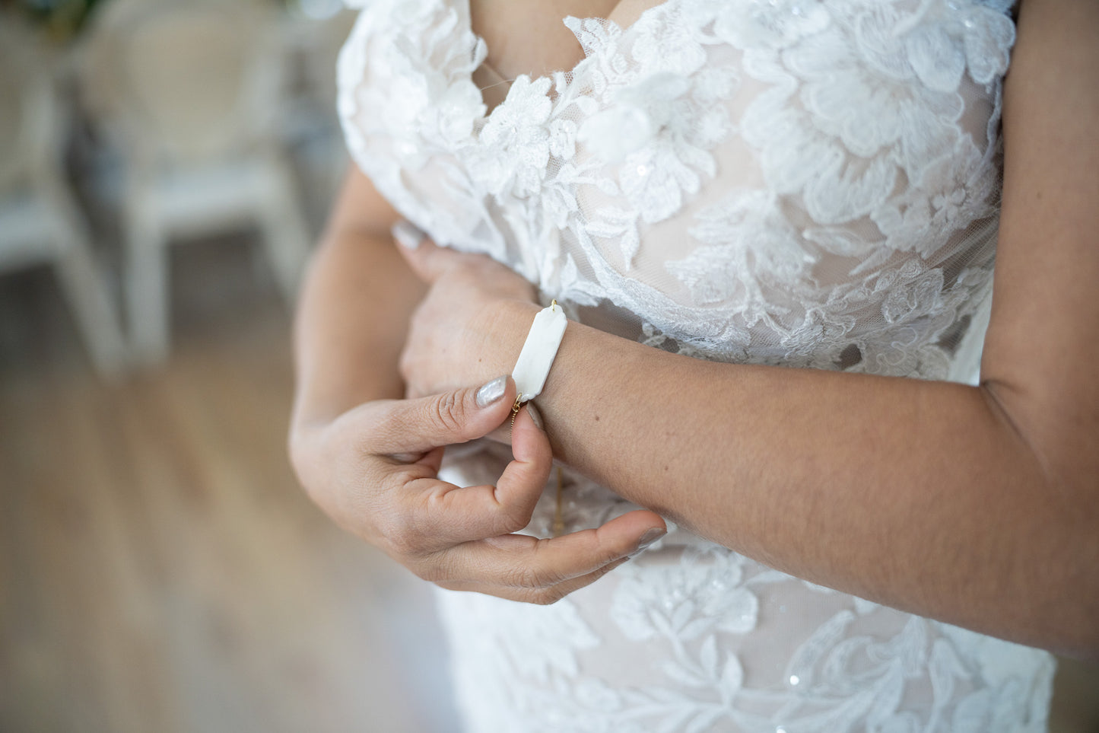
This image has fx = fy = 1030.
| width of the white marble bracelet | 1.5 centimeters. |
| distance from the chair leg near (86, 290) to the white marble bracelet near (538, 353) | 155.9 centimeters. |
| far object the white marble bracelet vs the chair leg near (86, 290) | The chair leg. |
